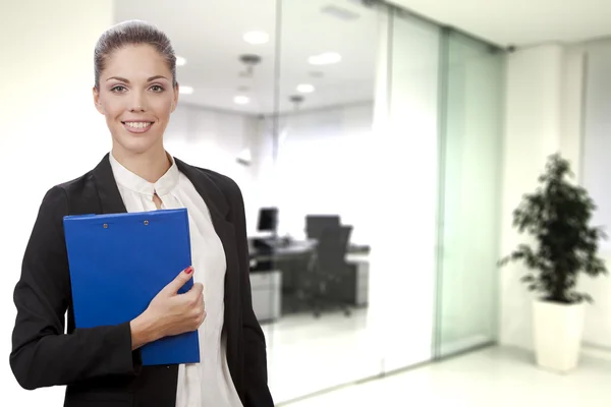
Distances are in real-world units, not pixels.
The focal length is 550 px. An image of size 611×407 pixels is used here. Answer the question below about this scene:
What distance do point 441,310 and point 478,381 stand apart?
76 centimetres

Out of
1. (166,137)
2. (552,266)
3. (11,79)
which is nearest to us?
(11,79)

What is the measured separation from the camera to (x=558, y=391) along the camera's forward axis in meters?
4.40

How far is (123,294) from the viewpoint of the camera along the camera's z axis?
3.32 feet

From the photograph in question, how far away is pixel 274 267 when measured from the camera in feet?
12.2

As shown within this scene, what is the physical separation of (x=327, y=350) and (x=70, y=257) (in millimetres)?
3378

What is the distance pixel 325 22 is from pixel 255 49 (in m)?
0.58

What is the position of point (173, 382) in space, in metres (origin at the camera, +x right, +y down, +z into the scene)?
(-0.26, 0.36, 1.11)

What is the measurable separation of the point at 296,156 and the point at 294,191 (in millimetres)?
249

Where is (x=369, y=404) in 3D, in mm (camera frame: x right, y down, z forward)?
(457, 1443, 3971)

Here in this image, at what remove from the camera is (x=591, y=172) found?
564 cm

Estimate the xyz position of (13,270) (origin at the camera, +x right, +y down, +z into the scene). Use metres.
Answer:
(-1.22, 0.28, 2.31)

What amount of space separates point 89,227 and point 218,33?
9.54 feet

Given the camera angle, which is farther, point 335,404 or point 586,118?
point 586,118

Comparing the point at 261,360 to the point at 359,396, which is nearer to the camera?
the point at 261,360

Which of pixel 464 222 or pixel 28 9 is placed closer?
pixel 28 9

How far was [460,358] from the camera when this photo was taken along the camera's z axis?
5262 mm

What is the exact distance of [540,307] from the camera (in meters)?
5.00

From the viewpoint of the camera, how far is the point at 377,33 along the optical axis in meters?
4.46

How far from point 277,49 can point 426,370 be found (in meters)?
3.00

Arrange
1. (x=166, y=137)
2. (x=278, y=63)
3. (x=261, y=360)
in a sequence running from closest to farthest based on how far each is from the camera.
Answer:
1. (x=261, y=360)
2. (x=166, y=137)
3. (x=278, y=63)

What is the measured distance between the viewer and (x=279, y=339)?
383 centimetres

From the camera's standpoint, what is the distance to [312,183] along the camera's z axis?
396 cm
